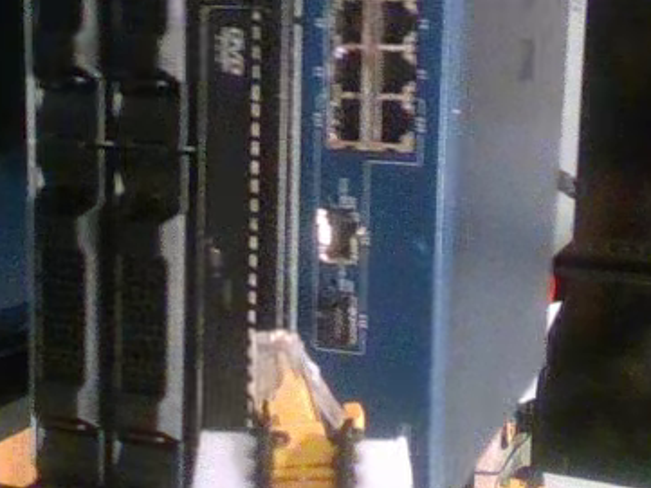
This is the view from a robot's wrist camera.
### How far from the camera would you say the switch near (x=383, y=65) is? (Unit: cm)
The switch near (x=383, y=65) appears at a camera distance of 31.7 centimetres.

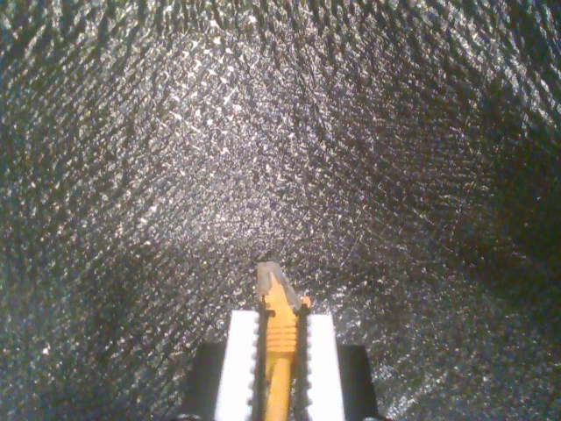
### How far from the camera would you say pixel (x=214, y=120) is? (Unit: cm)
Pixel (x=214, y=120) appears at a camera distance of 33.4 centimetres.

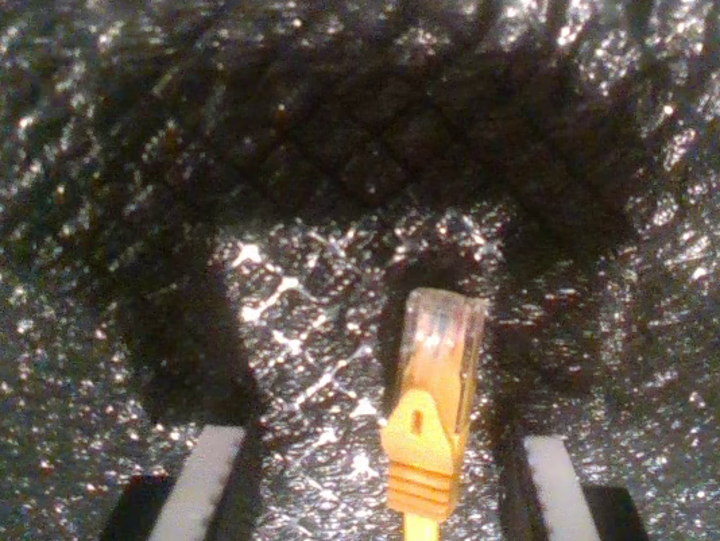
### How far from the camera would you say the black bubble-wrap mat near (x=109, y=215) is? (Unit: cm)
The black bubble-wrap mat near (x=109, y=215) appears at a camera distance of 12.9 centimetres.

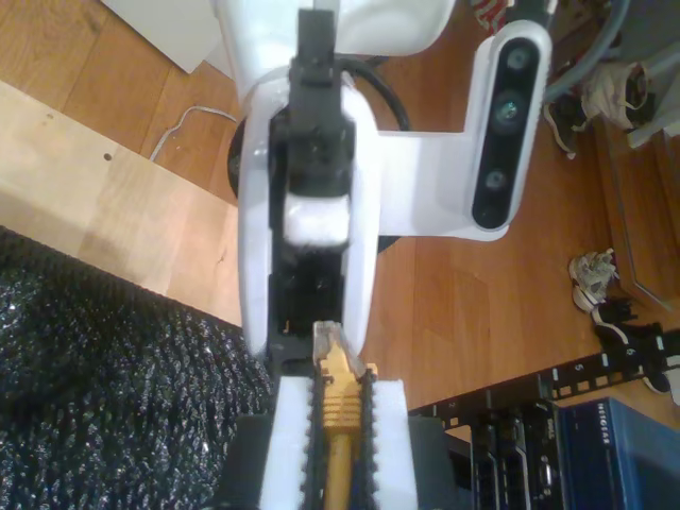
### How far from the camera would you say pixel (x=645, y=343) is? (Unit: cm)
Pixel (x=645, y=343) appears at a camera distance of 51.2 centimetres.

